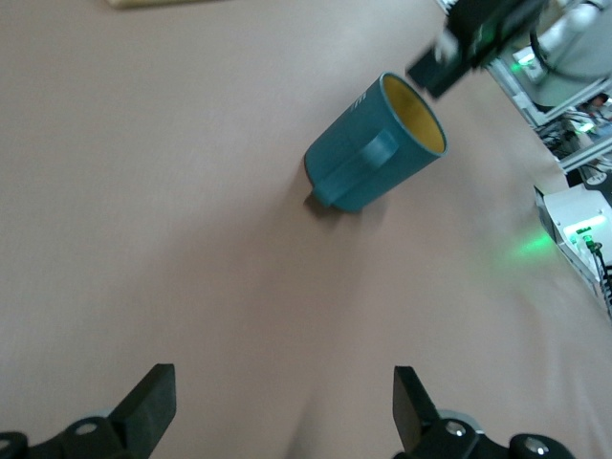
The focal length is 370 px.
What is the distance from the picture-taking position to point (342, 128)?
29.7cm

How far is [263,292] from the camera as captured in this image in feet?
0.779

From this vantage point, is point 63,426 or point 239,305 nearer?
point 63,426

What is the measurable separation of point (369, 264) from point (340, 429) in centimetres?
14.1

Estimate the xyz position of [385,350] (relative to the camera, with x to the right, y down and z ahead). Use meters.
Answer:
(0.060, 0.090, 0.287)

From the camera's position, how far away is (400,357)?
0.965ft

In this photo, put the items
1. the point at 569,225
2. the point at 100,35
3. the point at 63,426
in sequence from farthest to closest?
the point at 569,225 → the point at 100,35 → the point at 63,426

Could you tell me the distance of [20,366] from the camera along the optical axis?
14.4cm

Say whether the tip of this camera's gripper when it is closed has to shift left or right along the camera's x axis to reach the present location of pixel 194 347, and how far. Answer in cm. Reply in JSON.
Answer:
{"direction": "left", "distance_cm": 4.9}

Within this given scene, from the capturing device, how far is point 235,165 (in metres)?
0.275

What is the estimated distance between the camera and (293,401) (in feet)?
0.703

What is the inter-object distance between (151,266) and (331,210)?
0.170 meters

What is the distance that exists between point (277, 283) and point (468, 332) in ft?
0.778

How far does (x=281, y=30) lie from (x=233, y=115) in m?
0.191

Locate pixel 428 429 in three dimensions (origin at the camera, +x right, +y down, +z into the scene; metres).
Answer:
(0.036, 0.058, 0.110)

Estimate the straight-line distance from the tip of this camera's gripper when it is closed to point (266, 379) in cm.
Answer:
5.2

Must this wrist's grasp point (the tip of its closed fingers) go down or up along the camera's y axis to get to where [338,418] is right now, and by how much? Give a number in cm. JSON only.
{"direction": "down", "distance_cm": 5.3}

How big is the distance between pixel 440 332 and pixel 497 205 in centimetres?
40.2

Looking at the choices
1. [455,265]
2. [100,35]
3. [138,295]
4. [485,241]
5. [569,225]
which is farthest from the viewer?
[569,225]

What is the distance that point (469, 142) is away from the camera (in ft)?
2.405

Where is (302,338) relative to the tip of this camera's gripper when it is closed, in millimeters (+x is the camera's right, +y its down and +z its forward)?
(6, 5, 76)

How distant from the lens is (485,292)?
17.89 inches

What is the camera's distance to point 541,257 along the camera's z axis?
0.692m

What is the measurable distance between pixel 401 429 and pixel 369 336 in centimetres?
14.7

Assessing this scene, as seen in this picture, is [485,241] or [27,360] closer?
[27,360]

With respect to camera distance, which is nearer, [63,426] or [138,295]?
[63,426]

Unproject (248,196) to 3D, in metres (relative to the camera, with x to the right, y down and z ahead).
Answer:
(-0.044, -0.027, 0.268)
